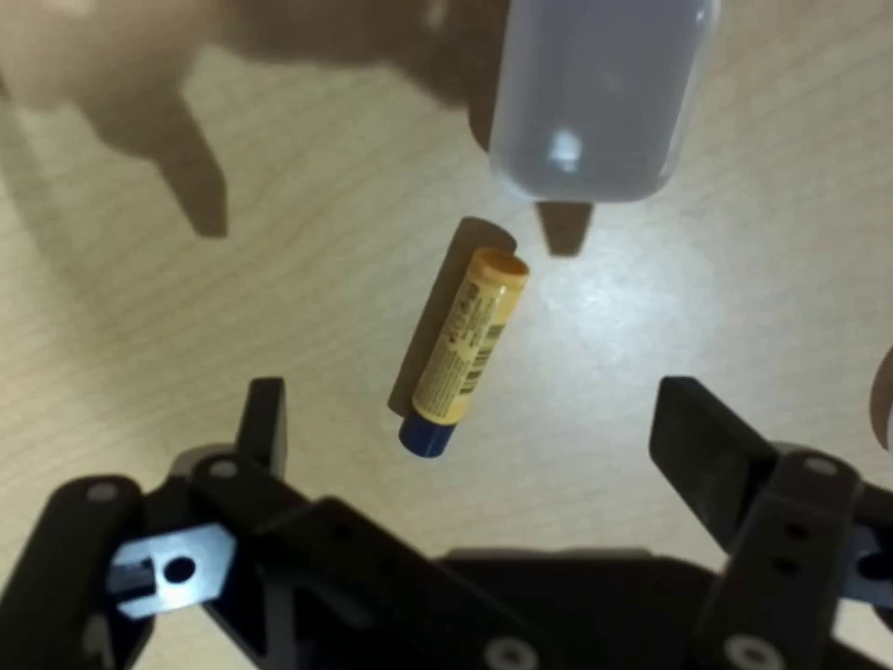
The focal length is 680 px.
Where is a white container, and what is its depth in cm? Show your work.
Location: (599, 54)
Opposite edges: (497, 100), (688, 100)
Size in pixels = 688 - 497 = 191 px
Actual size ≈ 4.2 cm
Depth = focal length × actual size / size in pixels = 680 × 4.2 / 191 = 15.0 cm
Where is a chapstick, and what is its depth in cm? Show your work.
Location: (496, 273)
Opposite edges: (437, 342), (485, 363)
Size in pixels = √((485 - 437)² + (363 - 342)²) = 52 px
Actual size ≈ 1.5 cm
Depth = focal length × actual size / size in pixels = 680 × 1.5 / 52 = 19.6 cm
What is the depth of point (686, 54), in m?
0.147
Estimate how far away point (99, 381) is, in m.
0.231
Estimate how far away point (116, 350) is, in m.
0.223
